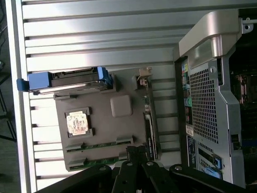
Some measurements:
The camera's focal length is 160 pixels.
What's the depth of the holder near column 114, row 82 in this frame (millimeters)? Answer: Estimated at 328 millimeters.
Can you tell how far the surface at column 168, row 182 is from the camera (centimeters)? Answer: 8.3 centimeters, roughly.
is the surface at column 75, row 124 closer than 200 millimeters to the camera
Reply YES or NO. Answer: NO
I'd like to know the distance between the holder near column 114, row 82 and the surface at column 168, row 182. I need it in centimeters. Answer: They're about 26.0 centimeters apart.
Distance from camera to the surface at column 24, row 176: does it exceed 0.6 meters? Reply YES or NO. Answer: NO
